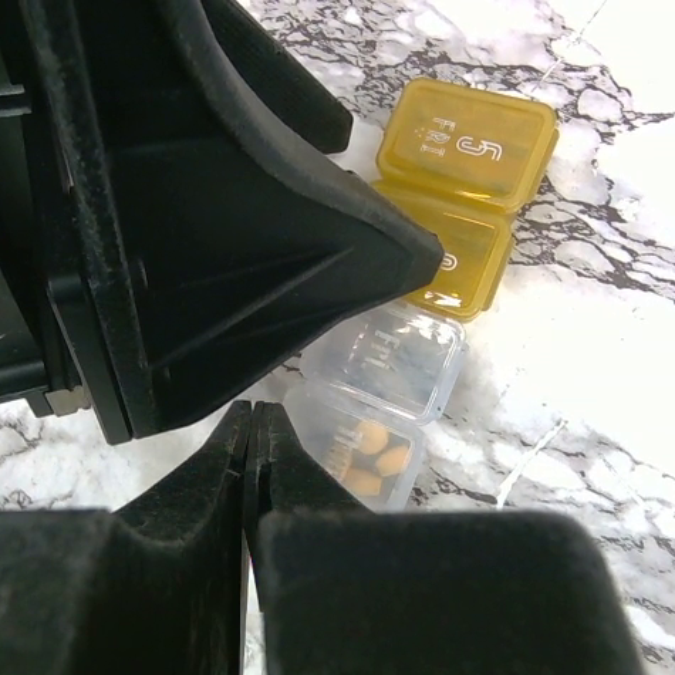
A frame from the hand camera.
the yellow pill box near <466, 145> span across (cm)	2.9
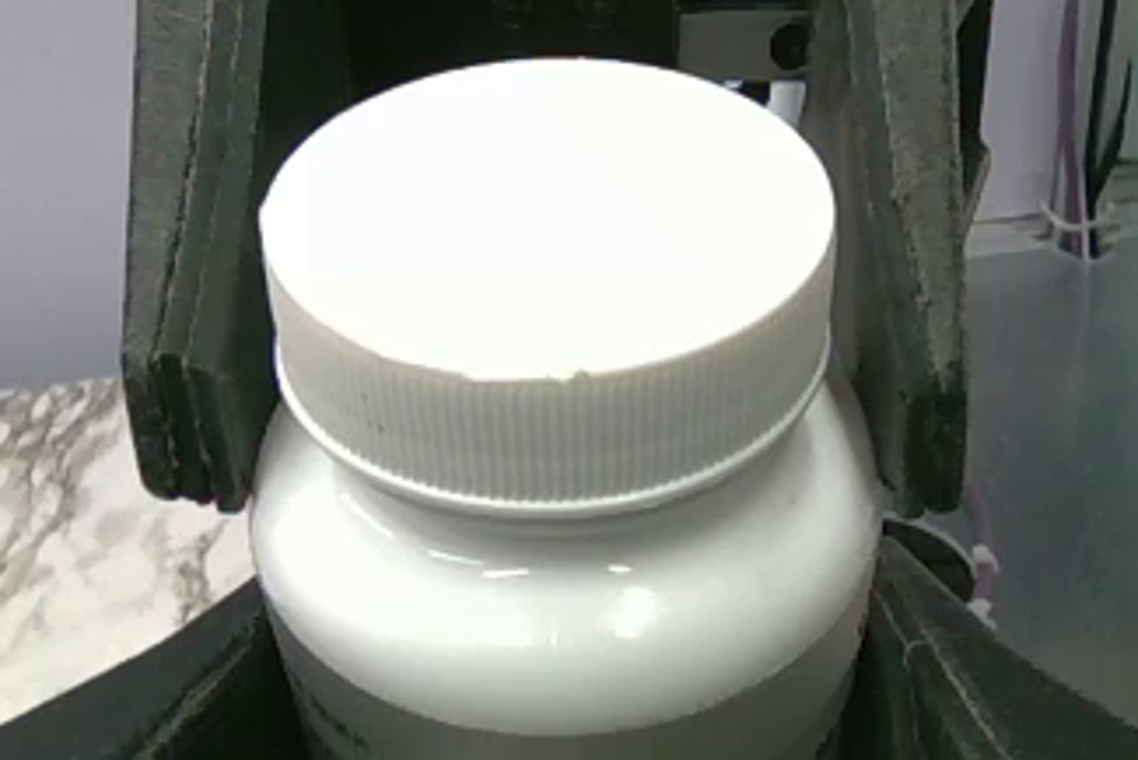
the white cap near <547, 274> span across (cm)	3.5
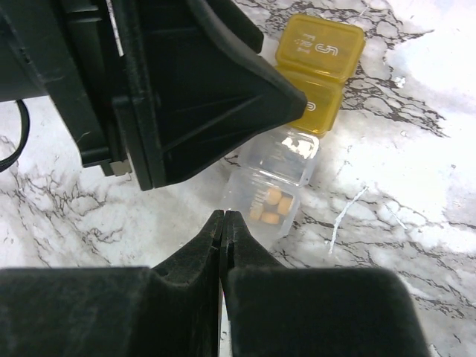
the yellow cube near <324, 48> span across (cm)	2.9
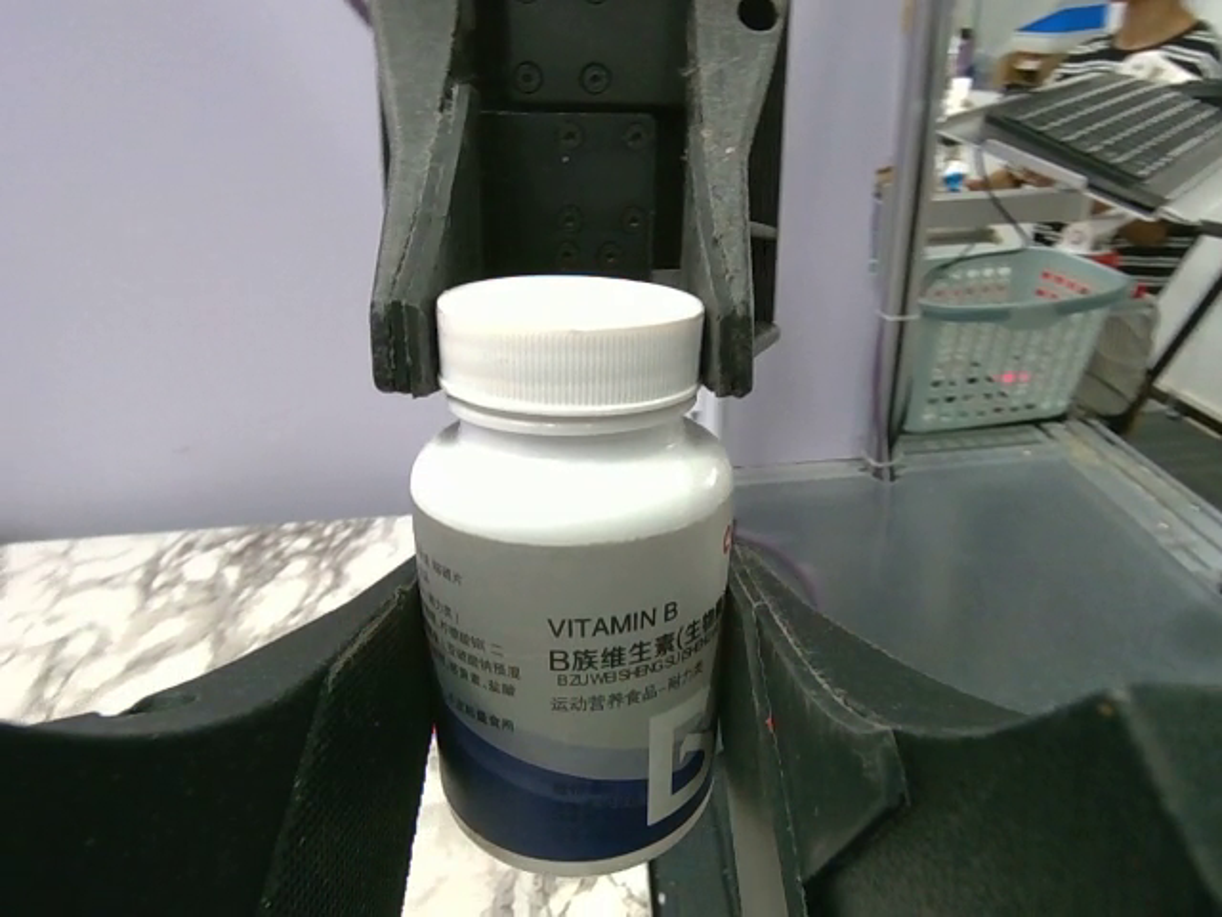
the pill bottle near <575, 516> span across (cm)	4.5
